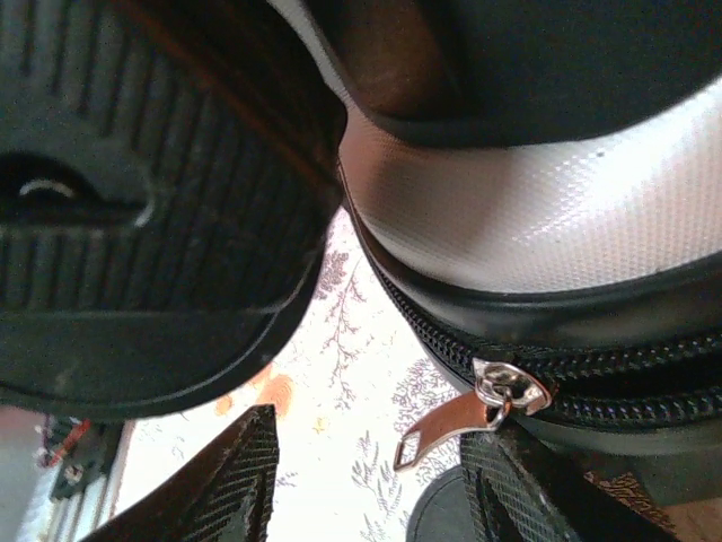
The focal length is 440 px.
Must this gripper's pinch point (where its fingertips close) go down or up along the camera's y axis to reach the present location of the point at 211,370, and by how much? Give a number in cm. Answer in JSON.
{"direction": "up", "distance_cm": 2.0}

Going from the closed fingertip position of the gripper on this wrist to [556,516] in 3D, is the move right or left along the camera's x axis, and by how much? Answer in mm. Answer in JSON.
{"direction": "right", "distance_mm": 22}

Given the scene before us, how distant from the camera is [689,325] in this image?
67mm

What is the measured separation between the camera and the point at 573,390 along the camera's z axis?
0.081 metres

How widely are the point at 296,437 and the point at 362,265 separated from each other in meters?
0.131

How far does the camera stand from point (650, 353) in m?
0.071

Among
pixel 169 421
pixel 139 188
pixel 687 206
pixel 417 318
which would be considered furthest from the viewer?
pixel 169 421

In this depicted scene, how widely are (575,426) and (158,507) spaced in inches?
2.80

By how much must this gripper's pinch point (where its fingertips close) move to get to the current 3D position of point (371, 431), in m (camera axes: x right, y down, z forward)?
(0.003, 0.053, 0.142)

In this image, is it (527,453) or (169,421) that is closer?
(527,453)

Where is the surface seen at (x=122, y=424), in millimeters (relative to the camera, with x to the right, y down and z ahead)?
(-216, 134, 392)

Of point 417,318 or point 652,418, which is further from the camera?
point 417,318

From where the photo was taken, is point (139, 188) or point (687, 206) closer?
point (139, 188)

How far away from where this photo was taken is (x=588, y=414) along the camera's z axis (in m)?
0.080

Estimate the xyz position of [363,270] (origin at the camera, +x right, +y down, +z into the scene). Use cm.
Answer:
(0.1, -0.4, 32.8)

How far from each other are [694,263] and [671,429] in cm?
3.1

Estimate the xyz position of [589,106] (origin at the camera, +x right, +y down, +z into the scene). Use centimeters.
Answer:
(2.8, -2.1, 5.4)

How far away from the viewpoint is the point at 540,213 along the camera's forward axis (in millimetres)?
62

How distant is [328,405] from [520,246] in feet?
0.731

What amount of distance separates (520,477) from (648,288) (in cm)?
3.3

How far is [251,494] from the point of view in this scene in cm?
7.6

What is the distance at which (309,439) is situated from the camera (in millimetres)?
261

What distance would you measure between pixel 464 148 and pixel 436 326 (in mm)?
45

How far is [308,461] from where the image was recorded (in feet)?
0.824

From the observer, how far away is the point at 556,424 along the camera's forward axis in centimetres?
8.3

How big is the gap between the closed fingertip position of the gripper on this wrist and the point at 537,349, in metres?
0.039

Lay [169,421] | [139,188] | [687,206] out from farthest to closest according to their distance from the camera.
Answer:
[169,421]
[687,206]
[139,188]
